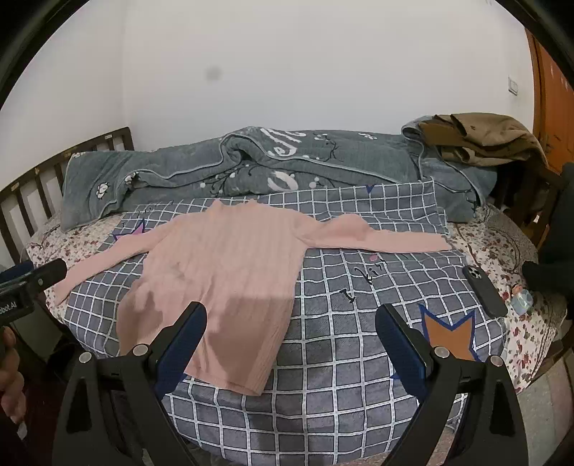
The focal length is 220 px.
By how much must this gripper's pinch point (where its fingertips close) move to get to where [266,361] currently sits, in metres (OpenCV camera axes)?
(-0.033, 0.115, 0.128)

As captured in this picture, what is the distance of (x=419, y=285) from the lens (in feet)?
1.128

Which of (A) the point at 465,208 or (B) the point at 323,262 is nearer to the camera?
(B) the point at 323,262

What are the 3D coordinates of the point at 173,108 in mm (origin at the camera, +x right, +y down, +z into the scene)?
(-629, -724, 894)

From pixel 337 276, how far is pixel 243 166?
0.484 meters

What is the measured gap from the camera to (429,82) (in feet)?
2.216

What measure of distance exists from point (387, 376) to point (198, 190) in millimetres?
710

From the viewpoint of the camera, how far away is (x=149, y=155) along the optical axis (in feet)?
2.417

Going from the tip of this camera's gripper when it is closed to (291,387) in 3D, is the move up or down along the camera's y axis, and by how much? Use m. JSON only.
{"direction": "down", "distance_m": 0.156}

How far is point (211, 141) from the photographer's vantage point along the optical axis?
74.0cm

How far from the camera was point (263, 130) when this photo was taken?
751 mm

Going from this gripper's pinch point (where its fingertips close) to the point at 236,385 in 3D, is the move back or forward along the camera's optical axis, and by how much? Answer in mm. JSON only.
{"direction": "forward", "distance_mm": 121}

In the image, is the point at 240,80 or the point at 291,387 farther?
the point at 240,80

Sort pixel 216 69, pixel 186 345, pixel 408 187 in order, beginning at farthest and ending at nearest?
1. pixel 216 69
2. pixel 408 187
3. pixel 186 345

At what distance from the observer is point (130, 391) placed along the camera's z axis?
0.137 feet

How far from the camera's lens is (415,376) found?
2.39 inches

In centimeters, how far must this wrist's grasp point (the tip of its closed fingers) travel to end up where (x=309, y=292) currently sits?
23.3

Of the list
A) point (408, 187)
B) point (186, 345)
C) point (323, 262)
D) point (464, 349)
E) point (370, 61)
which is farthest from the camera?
point (370, 61)

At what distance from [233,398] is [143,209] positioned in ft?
2.089

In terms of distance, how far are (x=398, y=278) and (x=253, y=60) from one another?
105.0 centimetres

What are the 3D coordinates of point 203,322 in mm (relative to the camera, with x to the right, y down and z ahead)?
(-45, 40, 102)

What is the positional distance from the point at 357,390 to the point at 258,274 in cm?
25.2

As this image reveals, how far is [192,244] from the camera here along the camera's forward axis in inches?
18.61

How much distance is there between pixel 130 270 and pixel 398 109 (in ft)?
3.775

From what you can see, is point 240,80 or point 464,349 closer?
point 464,349

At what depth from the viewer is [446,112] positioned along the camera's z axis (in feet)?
2.391

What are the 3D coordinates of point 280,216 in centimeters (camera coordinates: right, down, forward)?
(-3.0, -7.2, 57.1)
